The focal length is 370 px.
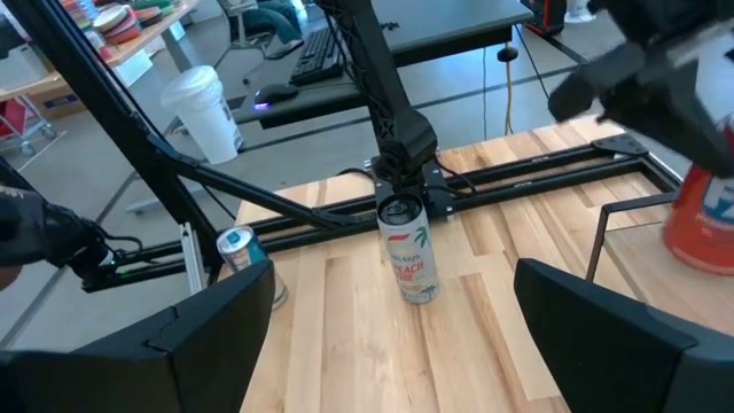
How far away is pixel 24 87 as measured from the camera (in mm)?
1688

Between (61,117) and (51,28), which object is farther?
(61,117)

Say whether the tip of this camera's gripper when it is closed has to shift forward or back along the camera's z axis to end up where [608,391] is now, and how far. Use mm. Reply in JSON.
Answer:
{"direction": "back", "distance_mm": 37}

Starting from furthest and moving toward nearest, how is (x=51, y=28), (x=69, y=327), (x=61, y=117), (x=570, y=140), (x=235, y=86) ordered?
(x=61, y=117) → (x=235, y=86) → (x=69, y=327) → (x=570, y=140) → (x=51, y=28)

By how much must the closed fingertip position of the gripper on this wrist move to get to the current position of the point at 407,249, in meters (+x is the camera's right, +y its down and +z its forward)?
(0.042, 0.029, 0.325)

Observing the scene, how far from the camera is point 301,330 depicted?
0.524 meters

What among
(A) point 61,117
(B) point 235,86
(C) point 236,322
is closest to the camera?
(C) point 236,322

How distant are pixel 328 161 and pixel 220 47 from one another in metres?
2.483

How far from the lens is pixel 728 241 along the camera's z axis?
240 mm

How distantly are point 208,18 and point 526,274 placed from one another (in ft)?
19.149

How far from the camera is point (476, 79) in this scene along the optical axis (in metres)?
2.738

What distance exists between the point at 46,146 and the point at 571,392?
5.341 m

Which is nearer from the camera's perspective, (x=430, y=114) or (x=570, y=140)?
(x=570, y=140)

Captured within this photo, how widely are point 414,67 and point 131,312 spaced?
8.951 ft

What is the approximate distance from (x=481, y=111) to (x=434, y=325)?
2187mm

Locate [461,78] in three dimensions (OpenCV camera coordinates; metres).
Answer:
(0.750, -0.990, 2.817)

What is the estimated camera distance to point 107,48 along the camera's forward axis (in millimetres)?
1778

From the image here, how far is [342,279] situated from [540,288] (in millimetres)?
496

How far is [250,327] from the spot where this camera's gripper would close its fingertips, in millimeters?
44

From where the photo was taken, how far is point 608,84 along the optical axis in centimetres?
20.5

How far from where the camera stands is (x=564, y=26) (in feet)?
10.191

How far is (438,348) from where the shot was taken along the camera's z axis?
17.95 inches

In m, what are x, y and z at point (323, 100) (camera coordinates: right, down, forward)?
(-0.100, -0.279, 0.957)

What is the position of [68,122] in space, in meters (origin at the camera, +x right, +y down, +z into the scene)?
(-3.643, -1.071, 4.545)

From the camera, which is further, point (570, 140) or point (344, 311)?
point (570, 140)

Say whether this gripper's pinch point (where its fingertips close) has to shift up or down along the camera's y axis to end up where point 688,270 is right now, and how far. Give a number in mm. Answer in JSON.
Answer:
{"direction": "down", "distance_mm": 31}

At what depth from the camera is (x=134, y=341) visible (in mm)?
60
